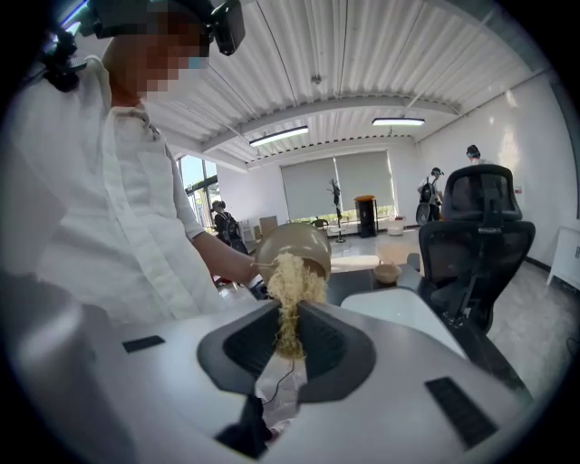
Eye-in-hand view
- Relative to the camera, is the bowl at 296,242 nearer than the scrubber at 291,288? Answer yes or no.
- No
- I want the one farther from the camera, pixel 413,237 or pixel 263,210.
- Pixel 263,210
- How far off is pixel 406,162 from whoever took this picture?
- Approximately 317 cm
- From the camera, how far is pixel 227,221?
- Approximately 221 cm
- Figure out whether pixel 286,184 or pixel 360,205 is nearer the camera.
- Pixel 360,205
- depth of pixel 362,153
- Approximately 354 cm
- How far off is the scrubber at 291,288 from pixel 286,184?
- Approximately 432 cm
- Tell me how far it is between pixel 406,162 and the bowl at 296,242.
- Approximately 505 cm
